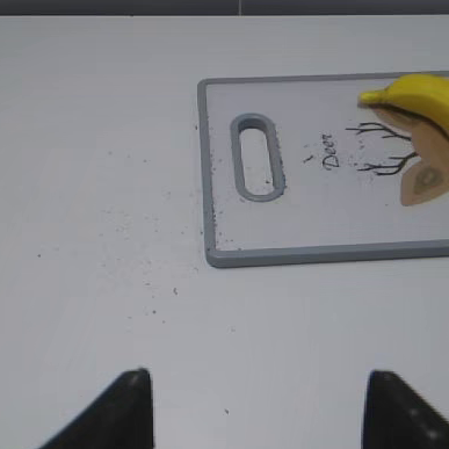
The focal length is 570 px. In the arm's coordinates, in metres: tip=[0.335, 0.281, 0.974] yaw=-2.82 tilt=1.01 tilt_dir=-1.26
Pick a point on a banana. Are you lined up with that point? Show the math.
Banana: pixel (434, 98)
Spot straight below the gripper: below the picture
Error right in the picture ≈ 0.157 m
Error up in the picture ≈ 0.365 m
Picture right, in the arm's axes = (cos(yaw), sin(yaw)) = (cos(-2.82), sin(-2.82)) = (-0.949, -0.316)
Picture up, in the arm's axes = (-sin(yaw), cos(yaw)) = (0.316, -0.949)
Move = error right × picture right + error up × picture up = 0.157 × (-0.949, -0.316) + 0.365 × (0.316, -0.949) = (-0.034, -0.396) m
Goal = tip + move = (0.335, 0.281) + (-0.034, -0.396) = (0.301, -0.115) m
Length of the move = √((-0.034)² + (-0.396)²) = 0.397 m
Lined up (within 0.02 m)? 0.397 ≥ 0.02, so no
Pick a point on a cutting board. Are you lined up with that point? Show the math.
Cutting board: pixel (349, 182)
Spot straight below the gripper: below the picture
Error right in the picture ≈ 0.082 m
Error up in the picture ≈ 0.290 m
Picture right, in the arm's axes = (cos(yaw), sin(yaw)) = (cos(-2.82), sin(-2.82)) = (-0.949, -0.316)
Picture up, in the arm's axes = (-sin(yaw), cos(yaw)) = (0.316, -0.949)
Move = error right × picture right + error up × picture up = 0.082 × (-0.949, -0.316) + 0.290 × (0.316, -0.949) = (0.014, -0.301) m
Goal = tip + move = (0.335, 0.281) + (0.014, -0.301) = (0.349, -0.020) m
Length of the move = √(0.014² + (-0.301)²) = 0.301 m
Lined up (within 0.02 m)? 0.301 ≥ 0.02, so no
